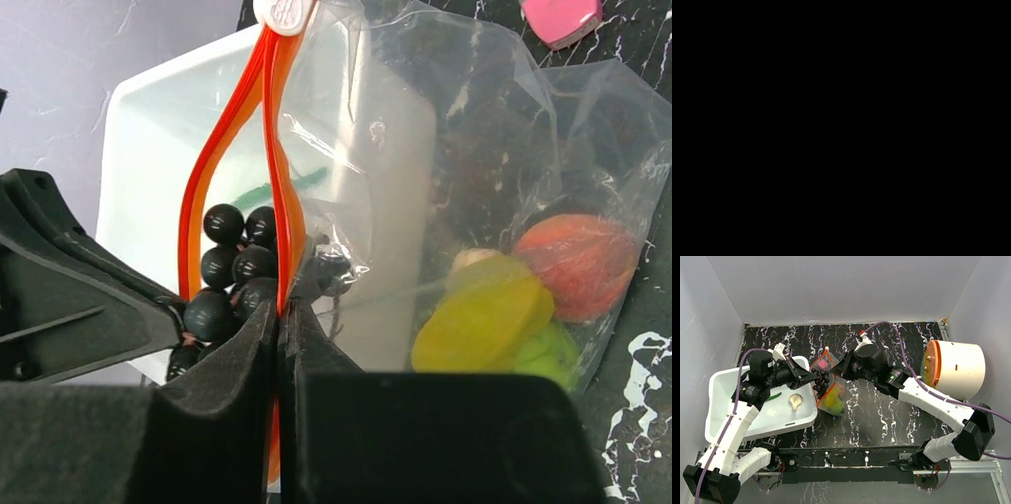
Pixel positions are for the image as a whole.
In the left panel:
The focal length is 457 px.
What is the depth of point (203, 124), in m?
0.60
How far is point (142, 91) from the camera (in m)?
0.52
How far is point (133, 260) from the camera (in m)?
0.60
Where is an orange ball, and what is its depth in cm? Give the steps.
Location: (579, 264)
Endpoints: (553, 217), (614, 303)
Size in pixels = √((614 − 553)² + (303 − 217)²) = 105 px
Real size ≈ 6.8 cm
Distance = focal length × real size ÷ size in pixels = 457 × 6.8 ÷ 105 = 29.6 cm
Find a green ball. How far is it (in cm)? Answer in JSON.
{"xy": [549, 356], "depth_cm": 29.6}
